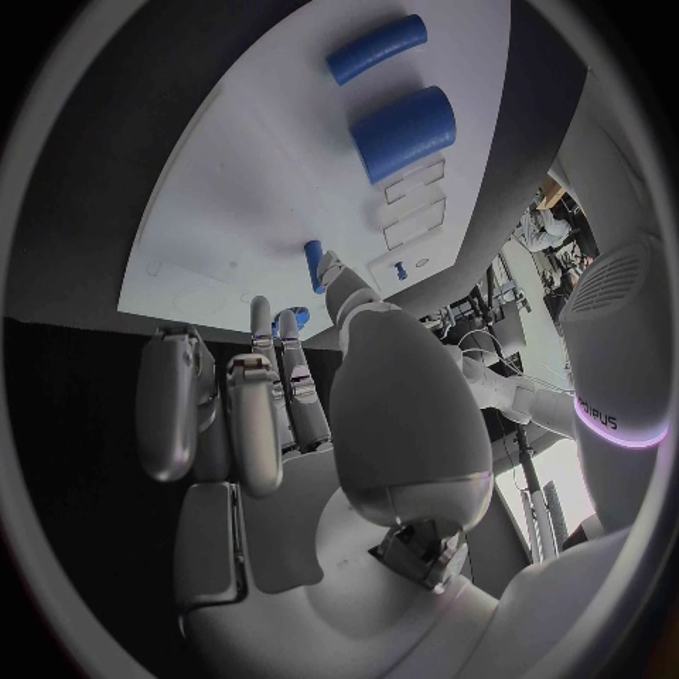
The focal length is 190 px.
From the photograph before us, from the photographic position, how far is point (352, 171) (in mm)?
120

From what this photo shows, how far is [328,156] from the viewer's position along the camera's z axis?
4.10 inches

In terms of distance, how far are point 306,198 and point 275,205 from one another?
0.079 feet

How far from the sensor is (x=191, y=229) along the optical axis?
102 mm

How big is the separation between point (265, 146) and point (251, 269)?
0.102 metres

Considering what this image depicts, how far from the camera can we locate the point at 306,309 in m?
0.304

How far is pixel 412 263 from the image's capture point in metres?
0.272

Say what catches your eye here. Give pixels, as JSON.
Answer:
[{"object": "lone peg", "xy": [313, 263]}]

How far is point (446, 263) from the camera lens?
0.322 meters

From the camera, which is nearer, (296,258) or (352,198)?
(352,198)

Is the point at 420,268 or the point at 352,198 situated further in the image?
the point at 420,268

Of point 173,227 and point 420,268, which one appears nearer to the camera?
point 173,227

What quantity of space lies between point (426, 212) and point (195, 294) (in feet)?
0.814

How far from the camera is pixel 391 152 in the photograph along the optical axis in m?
0.083

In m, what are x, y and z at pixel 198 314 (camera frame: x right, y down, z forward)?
(-0.174, -0.025, 0.206)

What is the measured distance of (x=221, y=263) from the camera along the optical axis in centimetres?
14.3

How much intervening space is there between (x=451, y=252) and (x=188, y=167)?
36.3cm

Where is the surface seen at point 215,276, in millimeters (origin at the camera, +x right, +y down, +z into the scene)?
(-110, -46, 151)
